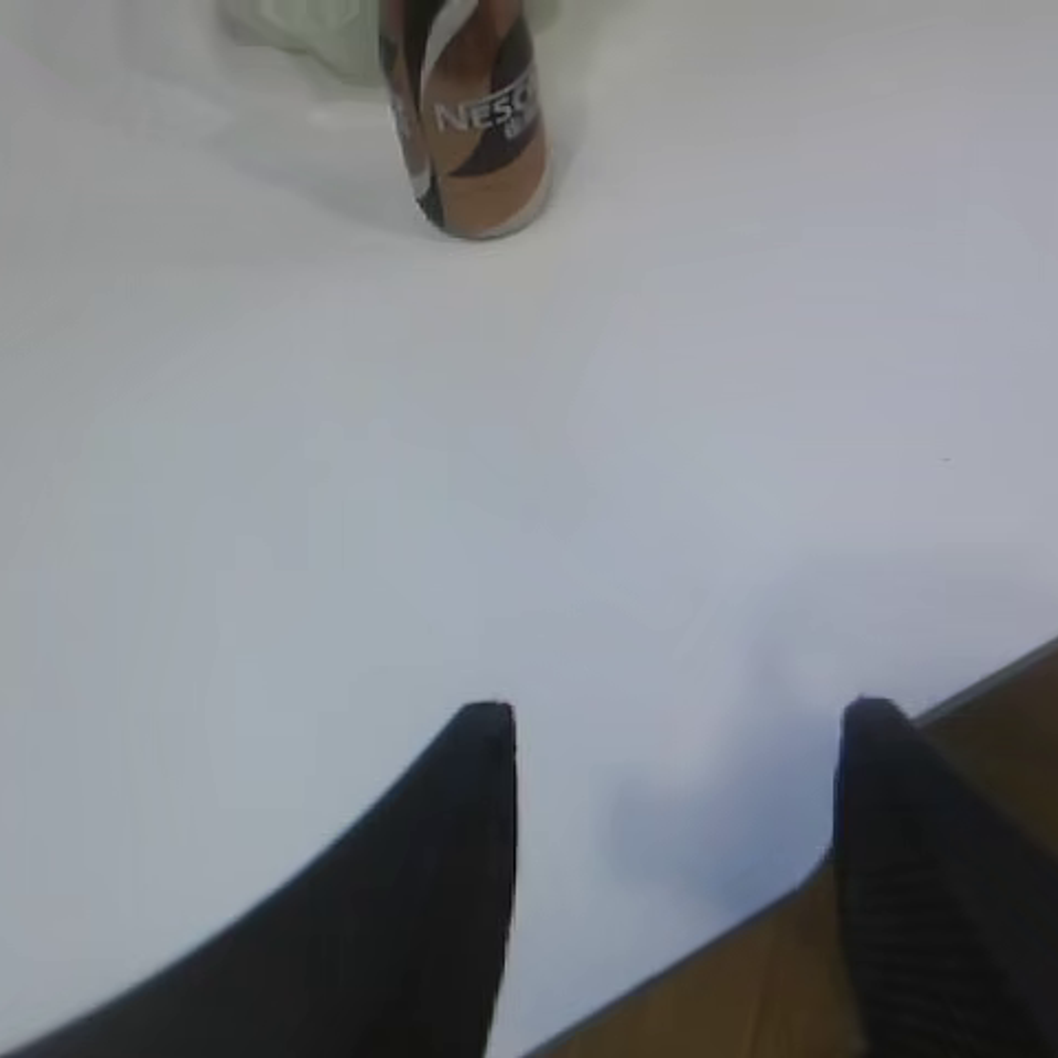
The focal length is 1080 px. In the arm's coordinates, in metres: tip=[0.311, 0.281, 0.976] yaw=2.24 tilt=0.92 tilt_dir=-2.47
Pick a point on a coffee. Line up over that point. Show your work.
Coffee: pixel (470, 122)
Spot straight below the gripper: (657, 1016)
Offset right in the picture ≈ -0.075 m
Offset up in the picture ≈ 0.295 m
Picture right, in the arm's axes = (cos(yaw), sin(yaw)) = (cos(2.24), sin(2.24)) = (-0.620, 0.784)
Picture up, in the arm's axes = (-sin(yaw), cos(yaw)) = (-0.784, -0.620)
Move = offset right × picture right + offset up × picture up = -0.075 × (-0.620, 0.784) + 0.295 × (-0.784, -0.620) = (-0.185, -0.242) m
New position = tip + move = (0.311, 0.281) + (-0.185, -0.242) = (0.126, 0.039) m
Distance to move = √((-0.185)² + (-0.242)²) = 0.305 m
Lined up already (within 0.02 m)? 0.305 ≥ 0.02, so no
